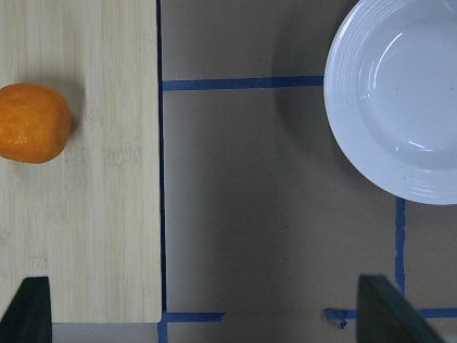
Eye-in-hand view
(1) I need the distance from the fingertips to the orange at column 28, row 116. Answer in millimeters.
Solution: 301mm
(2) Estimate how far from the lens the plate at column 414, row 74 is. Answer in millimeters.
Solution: 488mm
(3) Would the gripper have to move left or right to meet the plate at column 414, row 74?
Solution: right
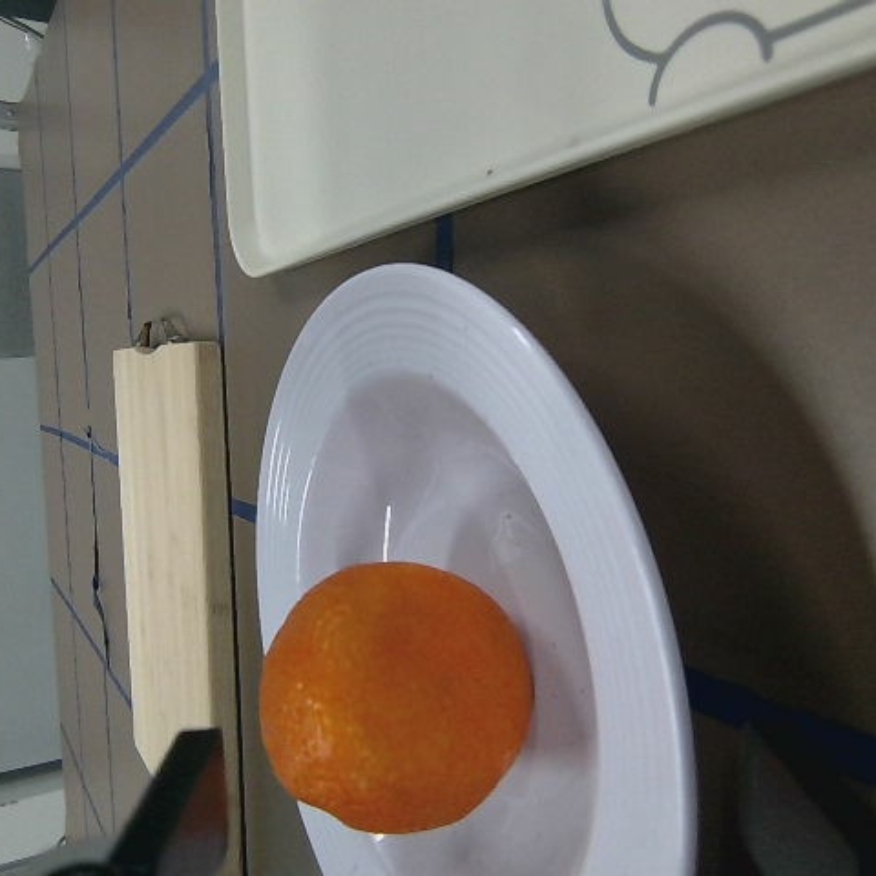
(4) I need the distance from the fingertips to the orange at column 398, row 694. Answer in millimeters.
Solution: 46mm
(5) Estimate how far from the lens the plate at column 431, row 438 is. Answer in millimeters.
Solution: 257mm
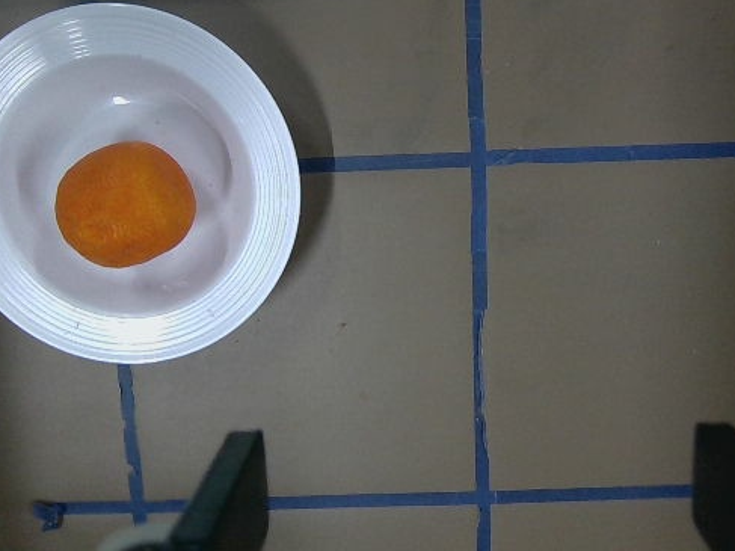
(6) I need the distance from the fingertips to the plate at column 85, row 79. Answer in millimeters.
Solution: 370mm
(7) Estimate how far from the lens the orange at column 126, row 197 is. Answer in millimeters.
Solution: 392mm
